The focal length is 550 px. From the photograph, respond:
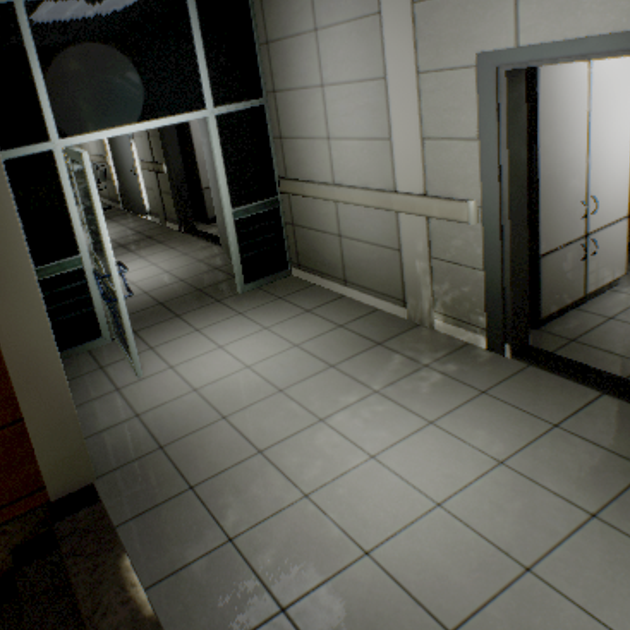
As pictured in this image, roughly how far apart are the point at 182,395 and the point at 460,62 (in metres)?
3.19

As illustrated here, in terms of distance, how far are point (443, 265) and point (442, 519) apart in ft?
6.99

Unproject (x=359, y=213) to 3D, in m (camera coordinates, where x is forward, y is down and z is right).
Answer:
(5.18, -0.97, 0.38)

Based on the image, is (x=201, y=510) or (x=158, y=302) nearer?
(x=201, y=510)

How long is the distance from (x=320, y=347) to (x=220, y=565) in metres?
2.25

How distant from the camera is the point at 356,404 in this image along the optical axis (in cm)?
408

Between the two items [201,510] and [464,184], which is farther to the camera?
[464,184]

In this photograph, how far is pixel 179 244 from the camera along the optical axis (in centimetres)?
829

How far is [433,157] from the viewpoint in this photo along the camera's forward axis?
14.0 ft

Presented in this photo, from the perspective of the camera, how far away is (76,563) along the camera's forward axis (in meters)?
2.97

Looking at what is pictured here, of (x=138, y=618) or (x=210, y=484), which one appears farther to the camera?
(x=210, y=484)

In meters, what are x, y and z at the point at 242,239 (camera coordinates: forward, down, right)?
(6.01, -0.86, -0.83)

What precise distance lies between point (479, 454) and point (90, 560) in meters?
2.28

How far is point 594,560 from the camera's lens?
285cm

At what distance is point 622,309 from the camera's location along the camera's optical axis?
495 centimetres

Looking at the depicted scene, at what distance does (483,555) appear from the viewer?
9.52ft

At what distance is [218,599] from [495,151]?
3149mm

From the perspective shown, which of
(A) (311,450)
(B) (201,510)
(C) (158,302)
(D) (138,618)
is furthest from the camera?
(C) (158,302)

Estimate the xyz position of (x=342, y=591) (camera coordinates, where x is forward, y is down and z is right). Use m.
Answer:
(2.76, 1.25, 0.09)

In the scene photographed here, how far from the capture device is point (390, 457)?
11.7 ft

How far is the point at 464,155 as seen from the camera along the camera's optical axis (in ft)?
13.3

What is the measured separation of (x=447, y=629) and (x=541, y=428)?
1.51 metres

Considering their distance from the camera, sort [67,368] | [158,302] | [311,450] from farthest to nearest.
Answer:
1. [158,302]
2. [67,368]
3. [311,450]
